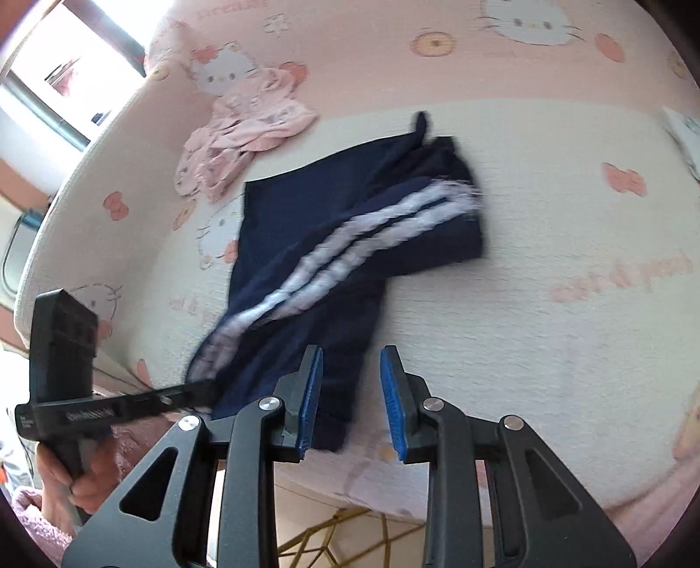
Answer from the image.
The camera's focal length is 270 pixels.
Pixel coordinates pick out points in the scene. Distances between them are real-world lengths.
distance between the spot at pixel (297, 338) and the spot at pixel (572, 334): 22.8 centimetres
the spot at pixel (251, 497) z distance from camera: 4.4 centimetres
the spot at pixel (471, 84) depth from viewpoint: 29.7 centimetres
